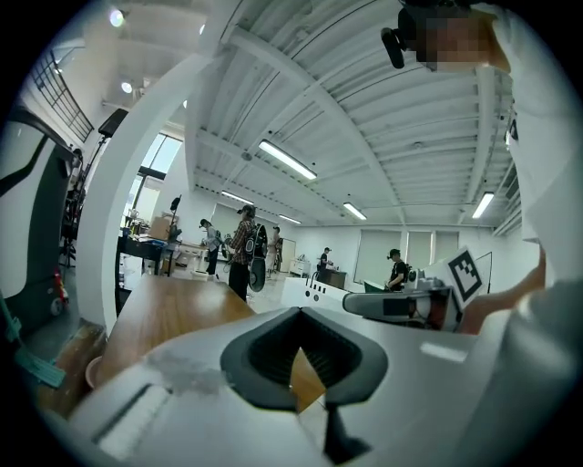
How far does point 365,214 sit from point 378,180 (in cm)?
229.9

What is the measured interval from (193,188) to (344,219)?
5820 millimetres

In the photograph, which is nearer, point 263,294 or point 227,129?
point 227,129

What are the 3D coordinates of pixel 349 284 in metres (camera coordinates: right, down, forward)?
(1.852, 1.642, 4.422)

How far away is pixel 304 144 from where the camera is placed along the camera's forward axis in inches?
82.69

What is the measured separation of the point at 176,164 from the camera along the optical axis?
414.4 cm

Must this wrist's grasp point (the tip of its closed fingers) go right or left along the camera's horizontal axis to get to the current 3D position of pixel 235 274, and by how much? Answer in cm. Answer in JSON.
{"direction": "left", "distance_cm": 79.0}

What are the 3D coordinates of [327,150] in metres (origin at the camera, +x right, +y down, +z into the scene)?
(0.554, -1.501, 2.125)

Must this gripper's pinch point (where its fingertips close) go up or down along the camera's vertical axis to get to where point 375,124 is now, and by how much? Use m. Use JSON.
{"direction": "up", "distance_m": 1.559}

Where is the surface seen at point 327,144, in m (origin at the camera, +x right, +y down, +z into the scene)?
(0.526, -1.517, 1.991)

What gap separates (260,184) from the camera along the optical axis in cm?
394.6

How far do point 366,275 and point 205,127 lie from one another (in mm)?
5783

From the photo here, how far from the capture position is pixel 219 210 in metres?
5.08

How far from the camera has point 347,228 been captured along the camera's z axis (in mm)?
4774

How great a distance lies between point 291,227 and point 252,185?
2.04 metres

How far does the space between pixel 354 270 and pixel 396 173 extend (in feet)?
10.66

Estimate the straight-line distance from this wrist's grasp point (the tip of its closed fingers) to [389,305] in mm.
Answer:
104

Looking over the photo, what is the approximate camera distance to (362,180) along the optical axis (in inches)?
106.65

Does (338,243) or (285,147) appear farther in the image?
(338,243)

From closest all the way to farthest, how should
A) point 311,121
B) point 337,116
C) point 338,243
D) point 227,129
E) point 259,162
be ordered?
1. point 337,116
2. point 311,121
3. point 227,129
4. point 259,162
5. point 338,243

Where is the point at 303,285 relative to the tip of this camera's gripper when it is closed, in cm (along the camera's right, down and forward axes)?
(14.3, 83.2, 231.0)

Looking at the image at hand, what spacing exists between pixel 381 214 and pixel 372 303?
4.81 meters

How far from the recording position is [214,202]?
17.046 ft

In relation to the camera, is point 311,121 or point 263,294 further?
point 263,294

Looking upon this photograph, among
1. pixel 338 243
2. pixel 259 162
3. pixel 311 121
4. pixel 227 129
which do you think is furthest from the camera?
pixel 338 243

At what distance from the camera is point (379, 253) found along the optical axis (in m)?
4.17

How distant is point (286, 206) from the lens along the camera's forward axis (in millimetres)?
4986
